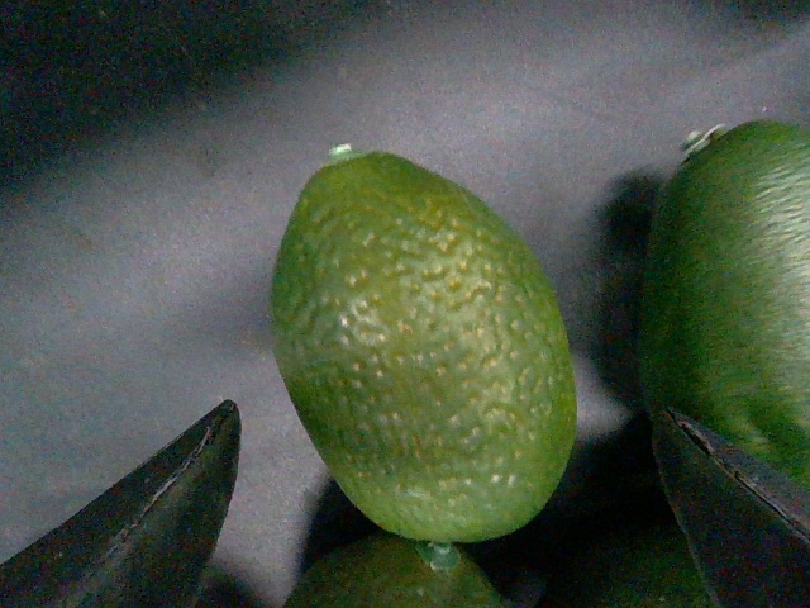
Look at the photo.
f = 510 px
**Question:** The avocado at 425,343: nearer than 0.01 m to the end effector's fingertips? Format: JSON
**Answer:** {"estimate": false}

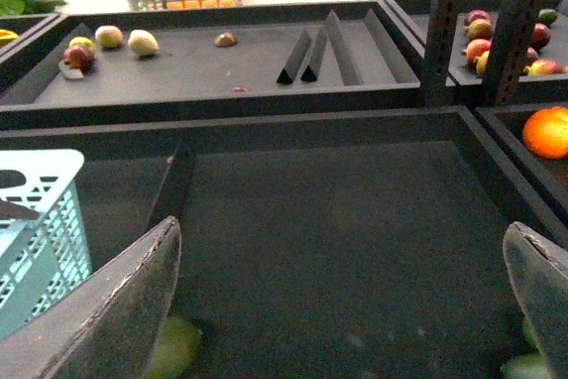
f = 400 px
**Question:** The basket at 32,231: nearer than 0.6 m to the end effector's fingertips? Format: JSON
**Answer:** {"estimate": true}

